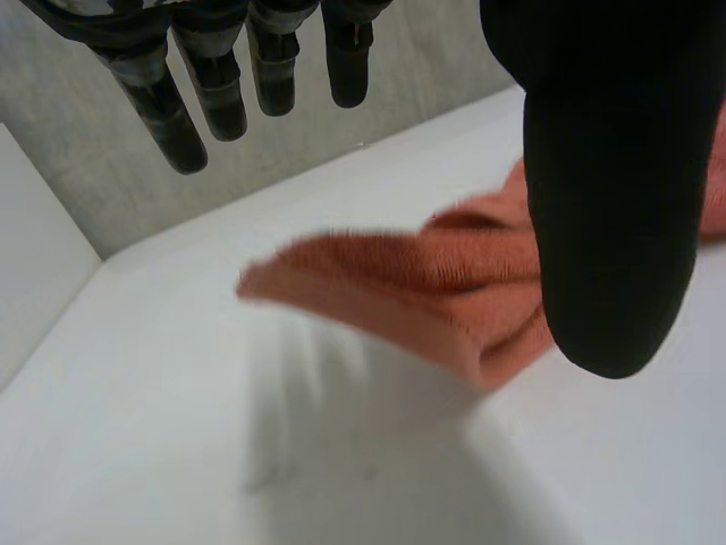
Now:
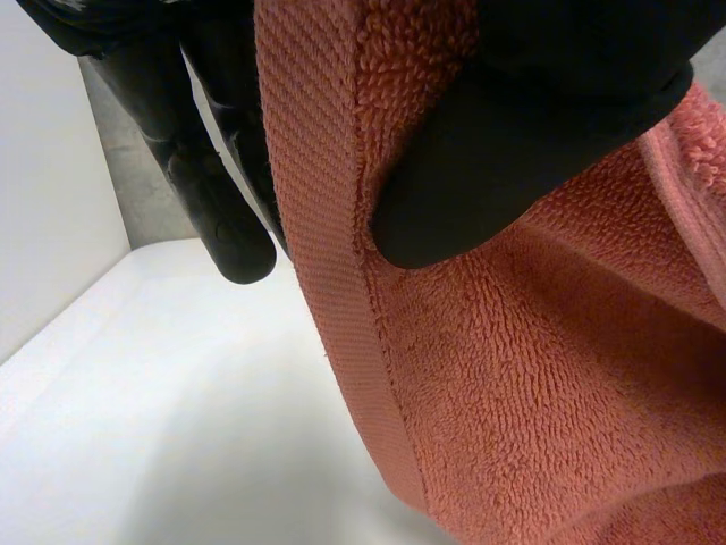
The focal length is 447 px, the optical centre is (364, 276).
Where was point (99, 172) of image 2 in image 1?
[46, 199]
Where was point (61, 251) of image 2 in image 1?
[35, 276]
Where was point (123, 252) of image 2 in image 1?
[95, 266]
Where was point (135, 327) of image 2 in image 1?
[117, 316]
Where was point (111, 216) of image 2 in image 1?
[73, 236]
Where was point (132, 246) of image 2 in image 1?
[102, 258]
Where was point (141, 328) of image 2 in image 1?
[122, 315]
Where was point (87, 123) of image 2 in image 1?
[18, 157]
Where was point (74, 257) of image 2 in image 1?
[49, 279]
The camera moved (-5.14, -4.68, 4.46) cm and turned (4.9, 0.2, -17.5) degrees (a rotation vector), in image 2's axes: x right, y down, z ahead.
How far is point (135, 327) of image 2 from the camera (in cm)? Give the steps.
In image 1: (117, 316)
Lens distortion: small
With the camera's turn undone = (117, 316) rotated by (-4.9, -0.2, 17.5) degrees = (108, 277)
Parallax in y = 277 - 327 = -50 px
Pixels from centre = 277 - 276 = 1 px
Depth = (focal length · move down - pixels from centre · move ahead) / parallax = (447 · (-4.68) - 1 · 4.46) / (-50) = (-2091.96 - 4.46) / (-50) = -2096.42 / (-50) = 41.9 cm
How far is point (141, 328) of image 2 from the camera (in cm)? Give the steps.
In image 1: (122, 315)
Lens distortion: small
With the camera's turn undone = (122, 315) rotated by (-4.9, -0.2, 17.5) degrees = (113, 278)
Parallax in y = 278 - 328 = -50 px
Pixels from centre = 278 - 276 = 2 px
Depth = (focal length · move down - pixels from centre · move ahead) / parallax = (447 · (-4.68) - 2 · 4.46) / (-50) = (-2091.96 - 8.92) / (-50) = -2100.88 / (-50) = 42.0 cm
